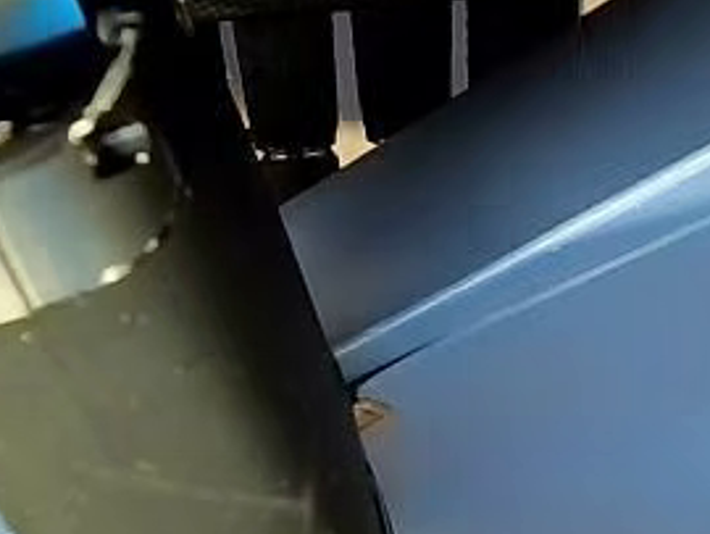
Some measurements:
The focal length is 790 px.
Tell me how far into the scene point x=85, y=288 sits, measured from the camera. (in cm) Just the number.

6.0

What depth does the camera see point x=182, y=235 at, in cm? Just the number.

6.4

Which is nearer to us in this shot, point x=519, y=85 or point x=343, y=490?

point x=343, y=490

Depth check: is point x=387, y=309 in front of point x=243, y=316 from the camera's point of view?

no

